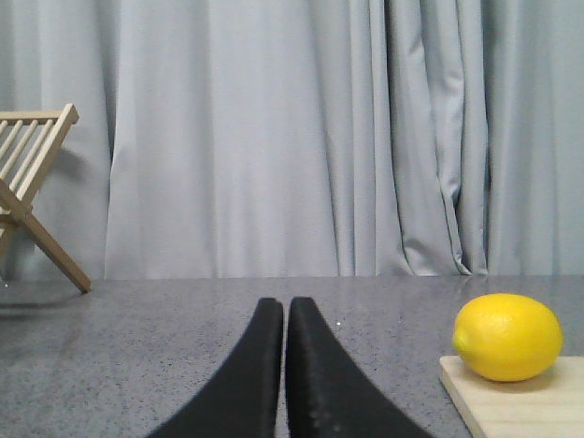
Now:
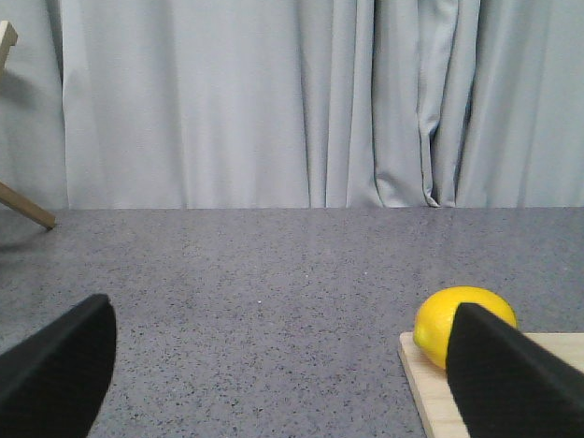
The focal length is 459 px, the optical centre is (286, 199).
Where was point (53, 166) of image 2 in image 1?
[95, 236]
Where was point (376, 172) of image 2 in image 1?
[403, 240]
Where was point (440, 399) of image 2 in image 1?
[488, 405]
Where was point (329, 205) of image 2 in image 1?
[358, 274]
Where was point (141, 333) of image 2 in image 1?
[170, 364]
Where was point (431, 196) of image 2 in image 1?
[461, 262]
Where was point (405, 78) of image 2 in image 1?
[424, 145]
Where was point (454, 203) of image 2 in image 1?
[487, 271]
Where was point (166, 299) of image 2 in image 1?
[196, 340]
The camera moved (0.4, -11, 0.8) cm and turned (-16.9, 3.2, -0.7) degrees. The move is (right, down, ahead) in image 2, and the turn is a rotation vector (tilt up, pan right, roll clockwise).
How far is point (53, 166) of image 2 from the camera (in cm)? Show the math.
In image 1: (95, 236)
Lens distortion: small
Without the rotation = (95, 236) rotated by (16.9, -3.2, 0.7) degrees = (60, 95)
Parallax in y = 95 − 166 = -71 px
Pixels from centre = 95 − 199 = -104 px
Depth = (focal length × move down − pixels from centre × move ahead) / parallax = (459 × (-11) − (-104) × 0.8) / (-71) = (-5049 − (-83.2)) / (-71) = -4965.8 / (-71) = 69.9 cm
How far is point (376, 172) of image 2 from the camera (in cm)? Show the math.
In image 1: (403, 240)
Lens distortion: small
Without the rotation = (403, 240) rotated by (16.9, -3.2, 0.7) degrees = (378, 105)
Parallax in y = 105 − 172 = -67 px
Pixels from centre = 105 − 199 = -94 px
Depth = (focal length × move down − pixels from centre × move ahead) / parallax = (459 × (-11) − (-94) × 0.8) / (-67) = (-5049 − (-75.2)) / (-67) = -4973.8 / (-67) = 74.2 cm
